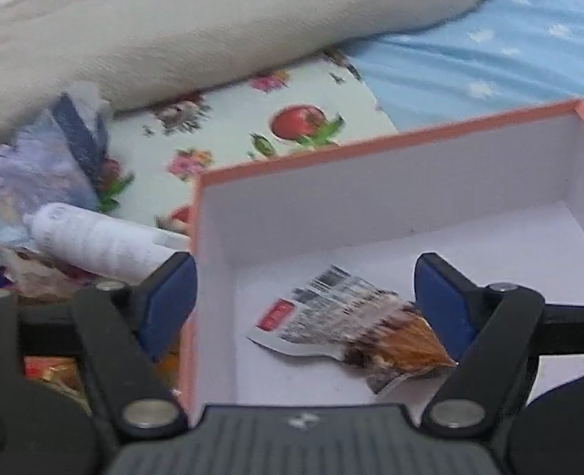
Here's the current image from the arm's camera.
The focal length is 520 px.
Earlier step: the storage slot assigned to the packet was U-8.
Is the spot at x=159, y=71 or is the spot at x=554, y=237 the farther one from the camera? The spot at x=159, y=71
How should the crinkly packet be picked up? Pinch it gently so that the wrapper doesn't tear and the contents aren't crushed.
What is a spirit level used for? It is used to check whether a surface is level or upright.
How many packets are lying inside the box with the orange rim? Just one
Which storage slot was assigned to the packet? The packet was assigned to storage slot U-8.
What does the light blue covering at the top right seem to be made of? It seems to be made of fabric.
